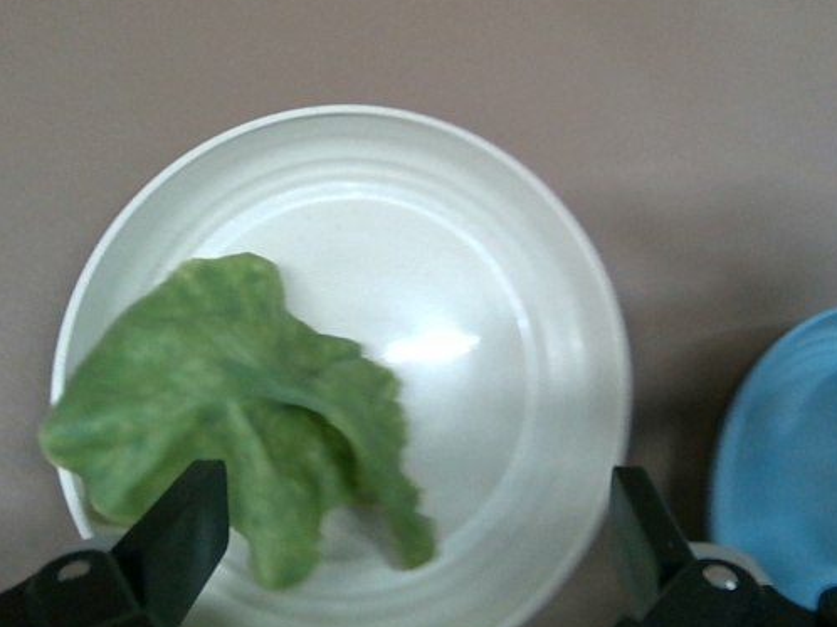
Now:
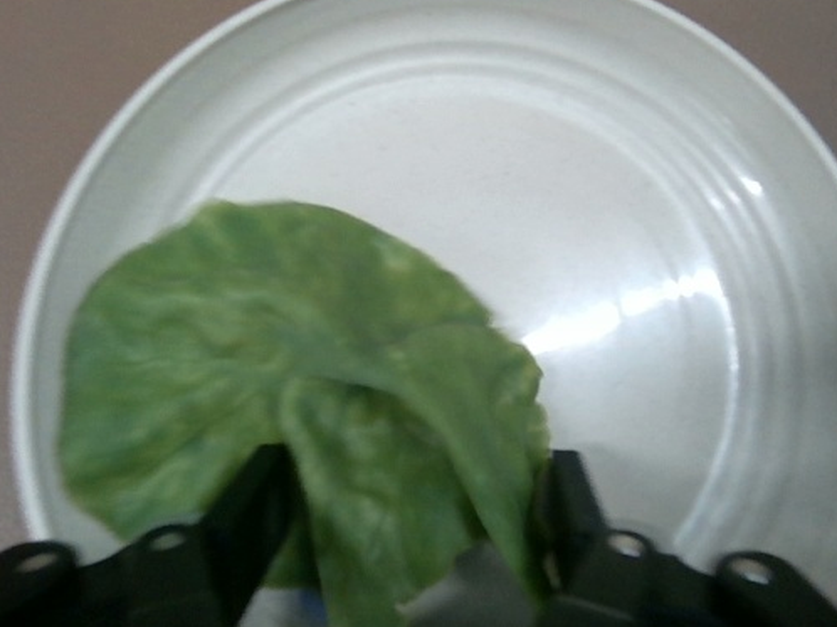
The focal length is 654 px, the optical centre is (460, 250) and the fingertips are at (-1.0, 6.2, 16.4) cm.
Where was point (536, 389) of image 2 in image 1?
[396, 393]
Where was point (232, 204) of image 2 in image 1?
[206, 260]
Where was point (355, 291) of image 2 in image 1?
[289, 337]
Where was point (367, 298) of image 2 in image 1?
[297, 341]
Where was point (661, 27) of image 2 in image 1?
[508, 174]
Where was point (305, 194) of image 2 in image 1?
[258, 253]
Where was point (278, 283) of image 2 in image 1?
[239, 325]
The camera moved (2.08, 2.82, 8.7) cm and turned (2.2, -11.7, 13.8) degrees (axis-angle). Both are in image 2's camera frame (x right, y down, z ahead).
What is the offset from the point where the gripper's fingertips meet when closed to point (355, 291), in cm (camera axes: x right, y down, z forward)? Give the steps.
Match in image 1: (289, 337)
Lens distortion: small
Corrected for the turn = (289, 337) rotated by (-2.2, 11.7, -13.8) degrees = (452, 381)
Disparity in x = 452 - 355 = 97 px
Pixels from centre = 452 - 460 = -8 px
Depth = (focal length * move right - pixels from centre * move ahead) / disparity = (654 * 2.08 - (-8) * 8.7) / 97 = (1360.32 - (-69.6)) / 97 = 1429.92 / 97 = 14.7 cm
Right of the camera = (x - centre x) * depth / focal length = (355 - 460) * 14.7 / 654 = -2.4 cm
Down from the camera = (y - centre y) * depth / focal length = (291 - 250) * 14.7 / 654 = 0.9 cm
From the fingertips = (right, down, depth) - fingertips = (-2.4, 0.9, 14.7) - (-1.0, 6.2, 16.4) = (-1.4, -5.3, -1.7) cm
Between the fingers? no
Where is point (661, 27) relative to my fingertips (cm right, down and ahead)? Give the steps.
Match in image 1: (508, 174)
Lens distortion: small
Corrected for the turn = (508, 174) rotated by (-2.2, 11.7, -13.8) degrees = (627, 171)
Disparity in y = 171 - 27 = 144 px
Pixels from centre = 171 - 250 = -79 px
Depth = (focal length * move down - pixels from centre * move ahead) / disparity = (654 * 2.82 - (-79) * 8.7) / 144 = (1844.28 - (-687.3)) / 144 = 2531.58 / 144 = 17.6 cm
Right of the camera = (x - centre x) * depth / focal length = (661 - 460) * 17.6 / 654 = 5.4 cm
Down from the camera = (y - centre y) * depth / focal length = (27 - 250) * 17.6 / 654 = -6.0 cm
From the fingertips = (right, down, depth) - fingertips = (5.4, -6.0, 17.6) - (-1.0, 6.2, 16.4) = (6.4, -12.2, 1.2) cm
Between the fingers? no
